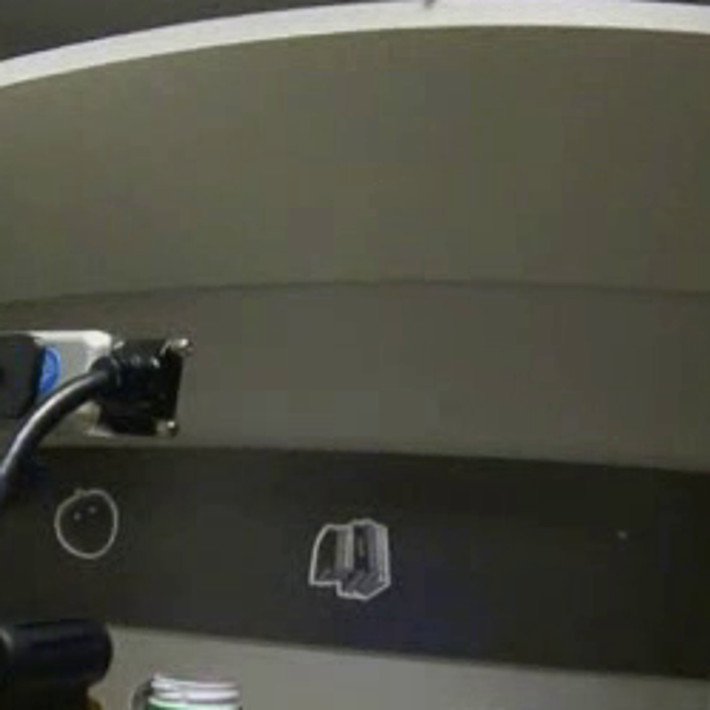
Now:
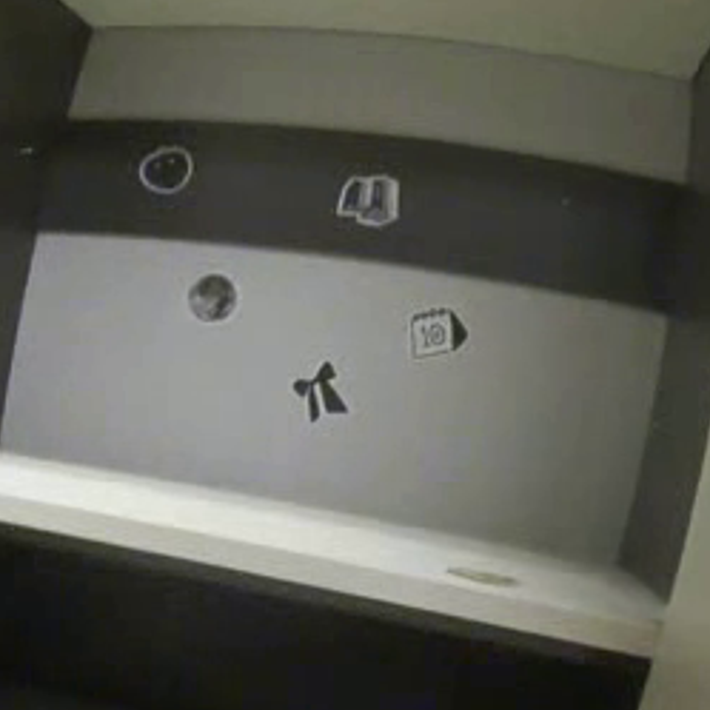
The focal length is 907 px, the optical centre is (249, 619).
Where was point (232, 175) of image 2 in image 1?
[171, 527]
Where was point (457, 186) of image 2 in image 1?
[466, 527]
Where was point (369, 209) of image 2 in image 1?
[351, 574]
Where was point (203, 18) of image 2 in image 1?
[106, 286]
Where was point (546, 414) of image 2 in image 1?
out of view
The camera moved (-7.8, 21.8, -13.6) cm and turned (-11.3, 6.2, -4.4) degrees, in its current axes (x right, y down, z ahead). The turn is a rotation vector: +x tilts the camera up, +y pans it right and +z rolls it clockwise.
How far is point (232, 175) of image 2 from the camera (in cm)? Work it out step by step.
Same point in image 1: (171, 527)
Lens distortion: too large to triangulate
Estimated depth ≈ 60.4 cm
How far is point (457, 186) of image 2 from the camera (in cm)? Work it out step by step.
Same point in image 1: (466, 527)
Lens distortion: too large to triangulate
Estimated depth ≈ 56.8 cm
